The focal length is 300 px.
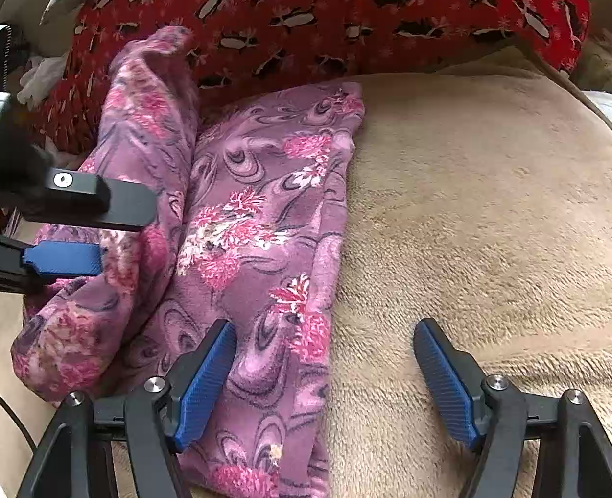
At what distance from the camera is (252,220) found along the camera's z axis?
5.29 inches

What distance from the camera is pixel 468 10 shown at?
0.629 ft

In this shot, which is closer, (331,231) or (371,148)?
(331,231)

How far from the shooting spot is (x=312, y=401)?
0.083 meters

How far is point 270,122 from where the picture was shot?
177 millimetres

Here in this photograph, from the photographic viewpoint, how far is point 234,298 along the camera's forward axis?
0.386ft

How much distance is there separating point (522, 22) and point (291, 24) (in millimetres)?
245

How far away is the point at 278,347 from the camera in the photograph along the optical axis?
9.8 cm

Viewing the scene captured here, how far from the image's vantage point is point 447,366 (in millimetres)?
79

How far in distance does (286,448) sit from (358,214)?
10.4cm

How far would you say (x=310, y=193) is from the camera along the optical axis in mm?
132

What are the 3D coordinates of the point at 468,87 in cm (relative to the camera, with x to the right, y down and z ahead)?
(12.2, -12.3, 18.0)

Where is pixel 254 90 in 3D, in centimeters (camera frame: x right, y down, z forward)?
(-6.5, -19.1, 32.8)

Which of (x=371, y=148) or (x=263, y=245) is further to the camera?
(x=371, y=148)

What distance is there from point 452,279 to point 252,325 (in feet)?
0.254

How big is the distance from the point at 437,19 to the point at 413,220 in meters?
0.243

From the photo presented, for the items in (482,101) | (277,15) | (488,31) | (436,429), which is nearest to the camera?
(436,429)

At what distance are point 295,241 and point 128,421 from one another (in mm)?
89

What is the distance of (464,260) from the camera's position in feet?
0.348

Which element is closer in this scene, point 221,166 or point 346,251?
point 346,251

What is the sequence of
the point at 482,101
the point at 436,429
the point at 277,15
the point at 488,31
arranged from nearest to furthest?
1. the point at 436,429
2. the point at 482,101
3. the point at 488,31
4. the point at 277,15

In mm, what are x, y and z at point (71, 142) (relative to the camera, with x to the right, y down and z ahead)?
(-485, -212, 448)

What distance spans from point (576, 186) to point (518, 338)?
0.281 feet
